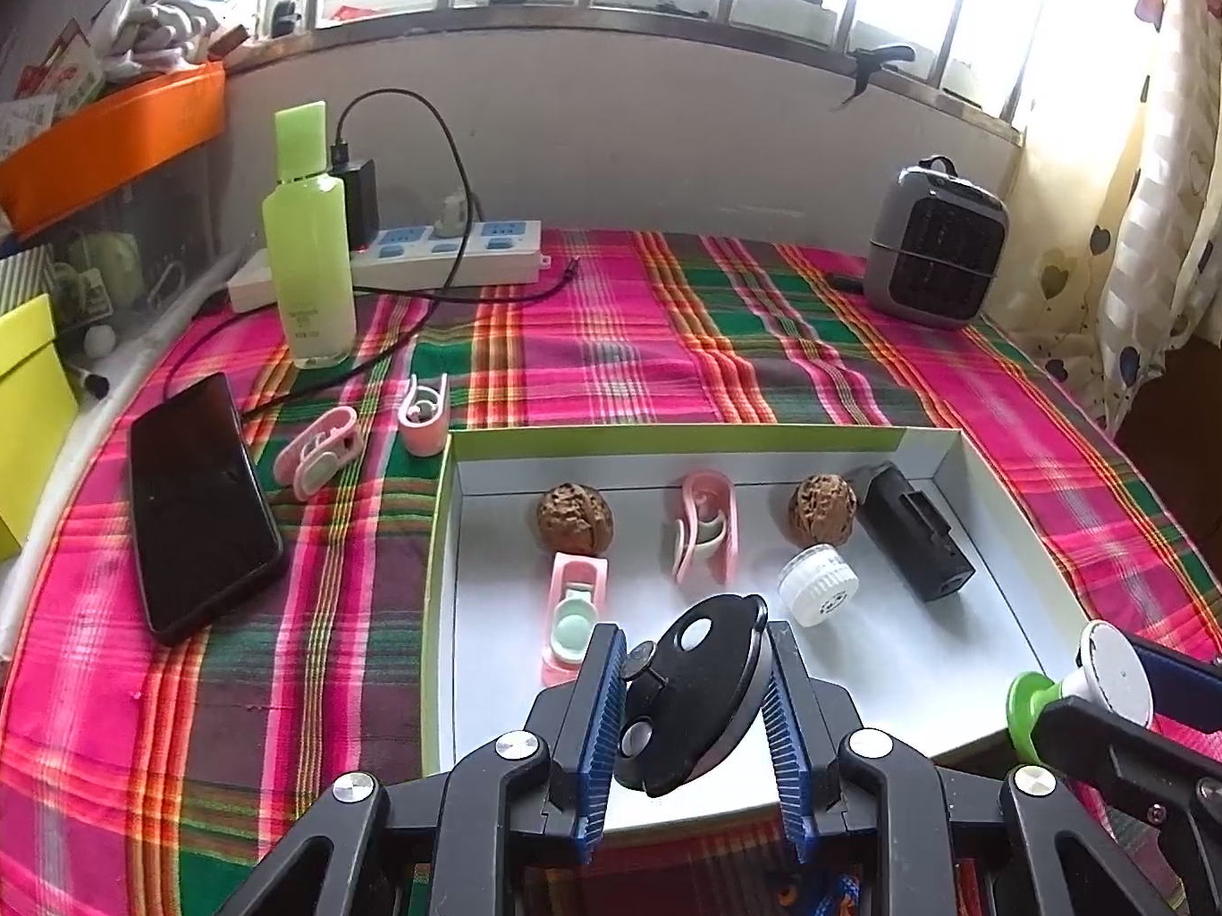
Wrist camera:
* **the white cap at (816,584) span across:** 1.0 inches
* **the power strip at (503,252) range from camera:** 13.5 inches
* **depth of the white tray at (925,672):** 7.7 inches
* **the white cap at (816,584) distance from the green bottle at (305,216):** 11.8 inches
